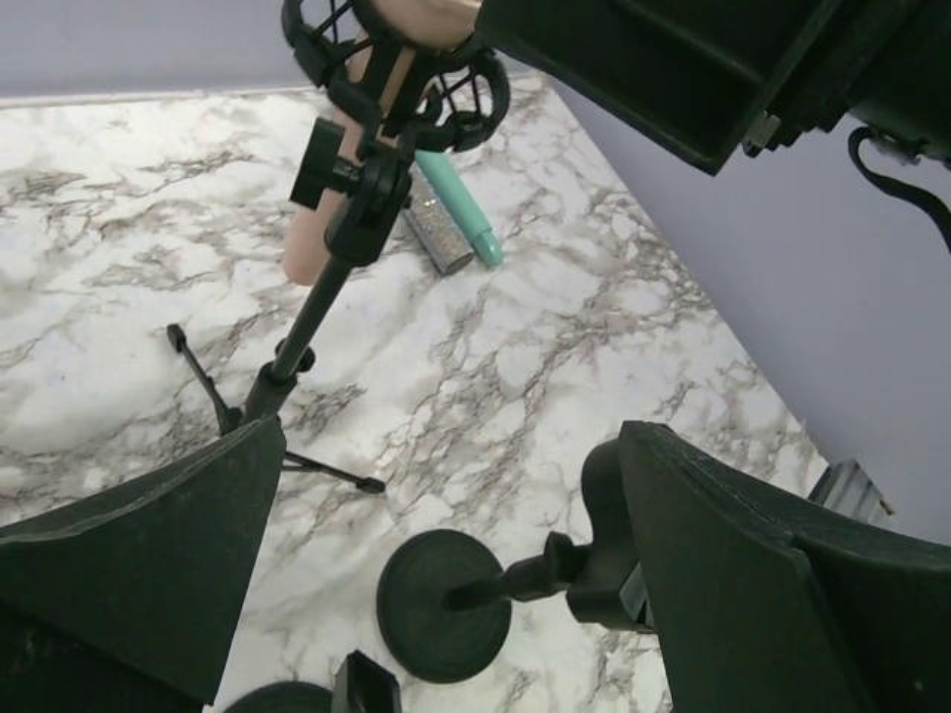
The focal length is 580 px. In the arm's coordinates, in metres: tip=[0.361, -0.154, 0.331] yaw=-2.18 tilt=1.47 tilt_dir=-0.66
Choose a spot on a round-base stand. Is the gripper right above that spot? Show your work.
Round-base stand: at (440, 645)
Where the gripper would land: (246, 622)
Error right in the picture ≈ 0.135 m
Error up in the picture ≈ -0.006 m
Picture right, in the arm's axes = (cos(yaw), sin(yaw)) = (cos(-2.18), sin(-2.18)) = (-0.572, -0.820)
Picture up, in the arm's axes = (-sin(yaw), cos(yaw)) = (0.820, -0.572)
Move = error right * picture right + error up * picture up = 0.135 * (-0.572, -0.820) + (-0.006) * (0.820, -0.572) = (-0.082, -0.107) m
Goal = tip + move = (0.361, -0.154) + (-0.082, -0.107) = (0.279, -0.261) m
Length of the move = sqrt((-0.082)^2 + (-0.107)^2) = 0.135 m
Lined up (within 0.02 m)? 0.135 >= 0.02, so no
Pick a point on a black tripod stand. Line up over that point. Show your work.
Black tripod stand: at (431, 125)
Where the gripper would land: (246, 622)
Error right in the picture ≈ -0.011 m, ignoring height (the point only appears right of the landing spot because of the viewpoint)
Error up in the picture ≈ 0.128 m
Picture right, in the arm's axes = (cos(yaw), sin(yaw)) = (cos(-2.18), sin(-2.18)) = (-0.572, -0.820)
Picture up, in the arm's axes = (-sin(yaw), cos(yaw)) = (0.820, -0.572)
Move = error right * picture right + error up * picture up = -0.011 * (-0.572, -0.820) + 0.128 * (0.820, -0.572) = (0.111, -0.064) m
Goal = tip + move = (0.361, -0.154) + (0.111, -0.064) = (0.472, -0.218) m
Length of the move = sqrt(0.111^2 + (-0.064)^2) = 0.128 m
Lined up before moving (within 0.02 m)? 0.128 >= 0.02, so no
